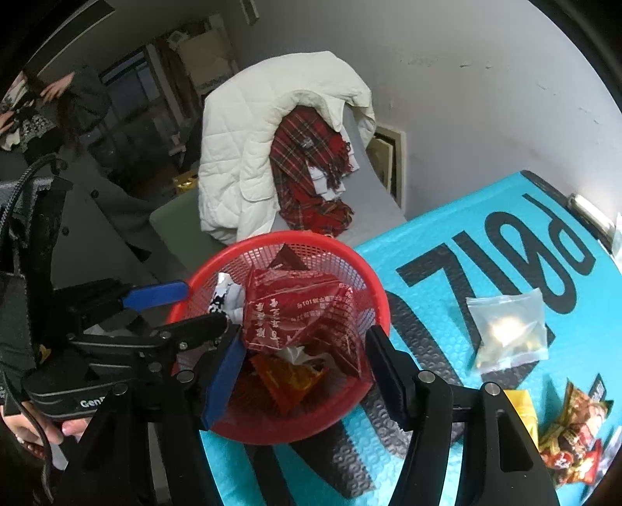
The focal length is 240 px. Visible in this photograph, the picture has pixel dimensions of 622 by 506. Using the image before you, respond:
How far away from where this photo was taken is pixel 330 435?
15.2 cm

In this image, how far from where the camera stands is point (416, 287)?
0.218 meters

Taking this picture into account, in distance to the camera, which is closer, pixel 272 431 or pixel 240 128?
pixel 272 431

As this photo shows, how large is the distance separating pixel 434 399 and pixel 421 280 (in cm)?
17.9

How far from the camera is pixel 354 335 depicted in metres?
0.132

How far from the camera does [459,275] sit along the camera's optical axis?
0.702 ft

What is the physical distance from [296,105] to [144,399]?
2.273ft

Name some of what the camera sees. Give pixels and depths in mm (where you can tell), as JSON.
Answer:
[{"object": "clear bag", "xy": [509, 331]}, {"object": "blue mat", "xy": [486, 241], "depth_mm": 228}, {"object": "dark red snack bag", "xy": [296, 311], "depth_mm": 135}]

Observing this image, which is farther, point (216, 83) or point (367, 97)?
point (216, 83)

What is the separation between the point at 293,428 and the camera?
0.118 meters

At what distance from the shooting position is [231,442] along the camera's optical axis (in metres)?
0.160

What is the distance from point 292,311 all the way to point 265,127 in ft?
1.876

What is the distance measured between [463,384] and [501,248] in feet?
0.567

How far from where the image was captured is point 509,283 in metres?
0.190

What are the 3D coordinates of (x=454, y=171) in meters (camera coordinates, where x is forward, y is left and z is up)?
(0.563, -0.436, 0.278)

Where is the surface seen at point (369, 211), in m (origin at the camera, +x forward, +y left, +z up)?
(0.721, -0.201, 0.172)

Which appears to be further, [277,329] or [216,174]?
[216,174]

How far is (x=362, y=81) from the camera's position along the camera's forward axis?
0.551m
